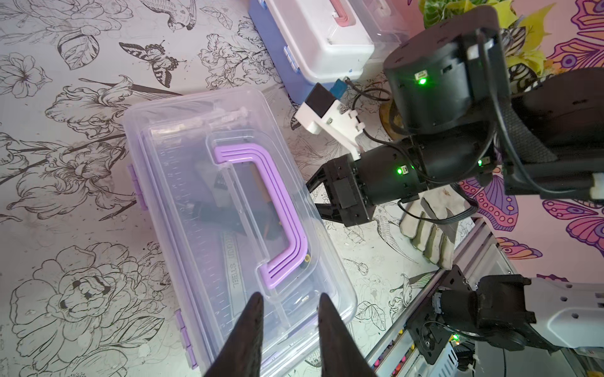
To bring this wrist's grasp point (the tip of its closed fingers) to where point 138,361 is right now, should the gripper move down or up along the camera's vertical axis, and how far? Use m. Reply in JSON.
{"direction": "down", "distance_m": 0.130}

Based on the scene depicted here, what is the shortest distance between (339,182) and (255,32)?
42.2 centimetres

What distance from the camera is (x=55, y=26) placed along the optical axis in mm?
308

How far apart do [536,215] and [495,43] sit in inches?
24.04

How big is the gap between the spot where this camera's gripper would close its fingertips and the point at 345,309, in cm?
14.1

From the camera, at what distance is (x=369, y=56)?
0.403 metres

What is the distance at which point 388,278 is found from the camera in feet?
1.310

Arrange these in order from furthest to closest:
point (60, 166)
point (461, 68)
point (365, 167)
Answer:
point (60, 166) > point (365, 167) > point (461, 68)

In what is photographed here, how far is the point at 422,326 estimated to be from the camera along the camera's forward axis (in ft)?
1.254

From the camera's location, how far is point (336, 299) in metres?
0.204

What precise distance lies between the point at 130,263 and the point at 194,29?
1.318 feet

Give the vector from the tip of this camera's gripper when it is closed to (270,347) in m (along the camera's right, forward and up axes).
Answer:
(-0.019, 0.085, -0.079)

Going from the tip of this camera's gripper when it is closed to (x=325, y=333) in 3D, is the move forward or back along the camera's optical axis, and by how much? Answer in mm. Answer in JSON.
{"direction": "back", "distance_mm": 21}

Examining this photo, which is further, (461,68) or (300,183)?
(300,183)

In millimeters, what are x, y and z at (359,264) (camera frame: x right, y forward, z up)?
(121, 382, -135)

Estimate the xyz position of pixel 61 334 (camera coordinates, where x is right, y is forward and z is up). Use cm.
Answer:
(-23.5, 21.4, -14.3)

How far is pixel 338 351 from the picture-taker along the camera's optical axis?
0.063 meters

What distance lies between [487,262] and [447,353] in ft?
0.891

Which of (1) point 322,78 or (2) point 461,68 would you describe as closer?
(2) point 461,68

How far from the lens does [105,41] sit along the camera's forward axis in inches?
13.03

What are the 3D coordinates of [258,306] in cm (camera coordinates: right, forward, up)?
(-1.4, 8.5, -4.6)

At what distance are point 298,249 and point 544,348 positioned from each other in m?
0.387

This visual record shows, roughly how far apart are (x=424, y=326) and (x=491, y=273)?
0.951 ft

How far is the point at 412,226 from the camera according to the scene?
461mm

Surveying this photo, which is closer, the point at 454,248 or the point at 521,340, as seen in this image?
the point at 521,340

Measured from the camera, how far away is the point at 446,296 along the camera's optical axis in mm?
399

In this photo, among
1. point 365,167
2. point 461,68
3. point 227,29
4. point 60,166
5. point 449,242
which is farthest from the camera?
point 449,242
